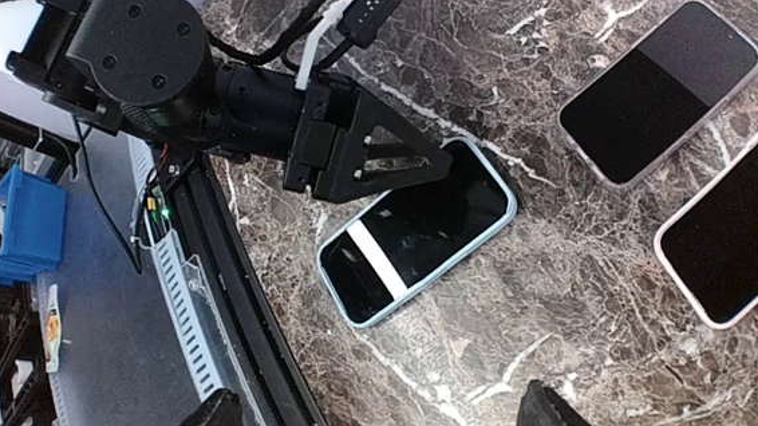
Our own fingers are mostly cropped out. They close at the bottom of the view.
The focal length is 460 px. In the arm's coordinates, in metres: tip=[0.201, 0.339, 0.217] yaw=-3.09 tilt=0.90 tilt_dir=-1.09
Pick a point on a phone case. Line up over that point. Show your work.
Phone case: pixel (505, 220)
Spot straight below the gripper: (537, 362)
Error right in the image ≈ -0.012 m
Error up in the image ≈ 0.094 m
Image right, in the arm's axes = (cos(yaw), sin(yaw)) = (cos(-3.09), sin(-3.09)) = (-0.999, -0.052)
Image up, in the arm's axes = (-sin(yaw), cos(yaw)) = (0.052, -0.999)
Move = error right * image right + error up * image up = -0.012 * (-0.999, -0.052) + 0.094 * (0.052, -0.999) = (0.017, -0.093) m
Target = tip + move = (0.201, 0.339) + (0.017, -0.093) = (0.218, 0.246) m
Distance to move = sqrt(0.017^2 + (-0.093)^2) = 0.095 m
Already lined up (within 0.02 m)? 0.095 >= 0.02, so no
